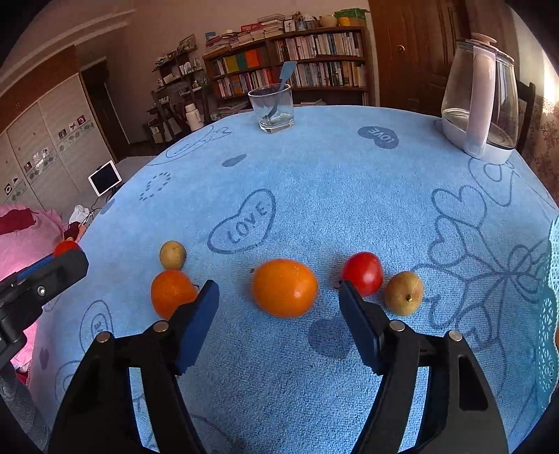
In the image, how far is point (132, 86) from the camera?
2632mm

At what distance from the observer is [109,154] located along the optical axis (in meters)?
2.63

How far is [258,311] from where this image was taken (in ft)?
0.46

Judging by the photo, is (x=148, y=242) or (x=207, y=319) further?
(x=148, y=242)

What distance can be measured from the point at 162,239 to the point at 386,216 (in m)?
0.22

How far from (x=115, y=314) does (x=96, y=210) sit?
1435mm

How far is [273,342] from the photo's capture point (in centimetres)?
12.3

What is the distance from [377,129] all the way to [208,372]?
374 millimetres

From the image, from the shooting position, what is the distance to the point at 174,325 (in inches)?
2.88

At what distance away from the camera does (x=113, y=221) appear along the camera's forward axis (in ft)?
0.82

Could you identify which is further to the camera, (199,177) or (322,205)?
(199,177)

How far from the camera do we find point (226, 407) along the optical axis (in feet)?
0.31

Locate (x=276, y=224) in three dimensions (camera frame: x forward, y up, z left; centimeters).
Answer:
(19.3, 0.4, 0.1)

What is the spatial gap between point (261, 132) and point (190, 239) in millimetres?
239

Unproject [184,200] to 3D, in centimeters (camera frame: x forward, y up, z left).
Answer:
(24.6, 3.5, 11.3)

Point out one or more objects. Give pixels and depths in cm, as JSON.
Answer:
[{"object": "large orange", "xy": [284, 287], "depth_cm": 12.1}]

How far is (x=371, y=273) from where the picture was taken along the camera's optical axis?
0.12 meters

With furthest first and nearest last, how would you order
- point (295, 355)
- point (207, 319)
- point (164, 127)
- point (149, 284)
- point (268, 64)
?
1. point (164, 127)
2. point (268, 64)
3. point (149, 284)
4. point (295, 355)
5. point (207, 319)
